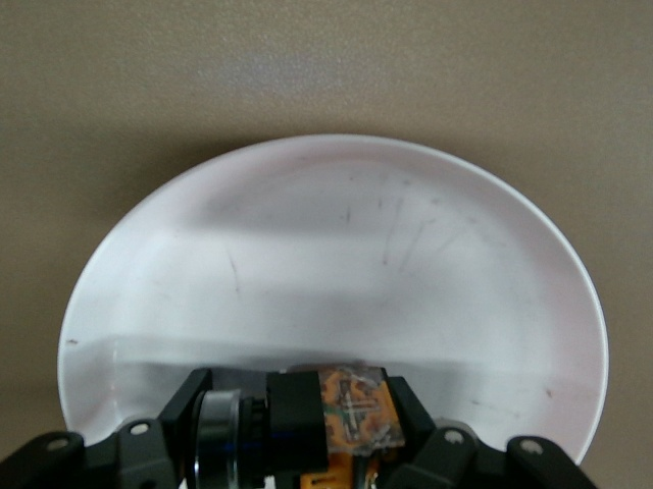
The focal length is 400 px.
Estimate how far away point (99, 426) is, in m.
0.14
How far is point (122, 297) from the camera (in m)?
0.13
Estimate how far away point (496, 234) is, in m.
0.13
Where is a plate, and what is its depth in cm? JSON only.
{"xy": [382, 252], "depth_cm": 13.6}
